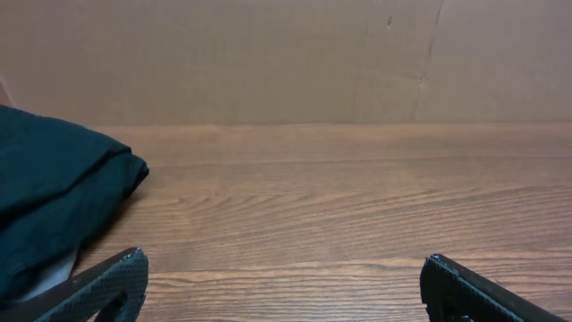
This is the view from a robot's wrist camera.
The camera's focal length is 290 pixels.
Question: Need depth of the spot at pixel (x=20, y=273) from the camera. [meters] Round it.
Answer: around 0.23 meters

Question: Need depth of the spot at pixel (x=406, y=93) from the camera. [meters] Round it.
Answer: around 0.62 meters

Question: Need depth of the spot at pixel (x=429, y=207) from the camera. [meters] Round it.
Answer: around 0.39 meters

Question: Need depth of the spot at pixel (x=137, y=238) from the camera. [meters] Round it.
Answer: around 0.33 meters

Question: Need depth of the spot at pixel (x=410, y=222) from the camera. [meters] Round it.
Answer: around 0.36 meters

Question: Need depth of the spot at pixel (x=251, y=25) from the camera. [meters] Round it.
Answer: around 0.52 meters

